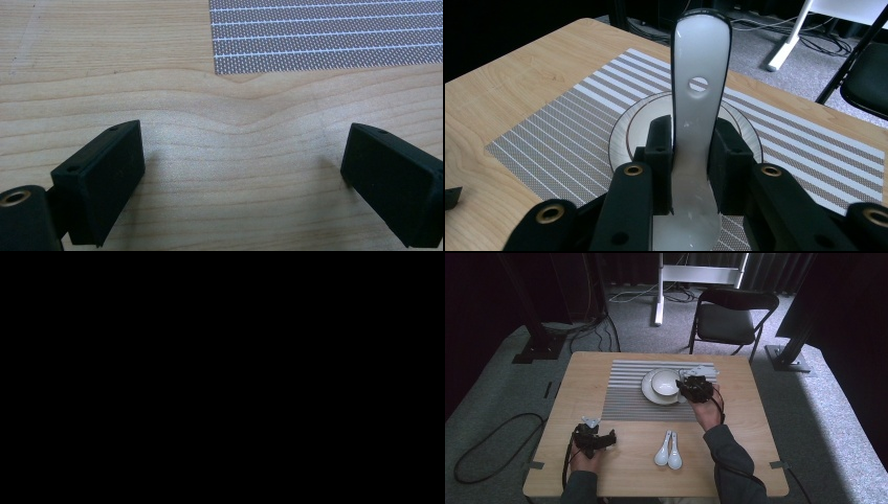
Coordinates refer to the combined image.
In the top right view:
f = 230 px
Operator: ok so the white spoon at x=699, y=105 and pixel x=585, y=19, which one is further away from the camera in this shot
Robot: pixel x=585, y=19
Operator: Guess how far pixel x=753, y=50 is from the lens.
Robot: 63.1 in
Operator: I'd like to know the distance between pixel x=558, y=194 and the white spoon at x=699, y=105.
Robot: 9.5 in
Operator: Taking depth into account, what's the distance between pixel x=696, y=154 and pixel x=753, y=50?
Robot: 67.5 in
Operator: Does the camera see pixel x=558, y=194 at a greater distance than pixel x=639, y=64?
Robot: no
Operator: How far apart, point to point, are pixel x=532, y=203 and pixel x=639, y=64?
Robot: 11.3 in
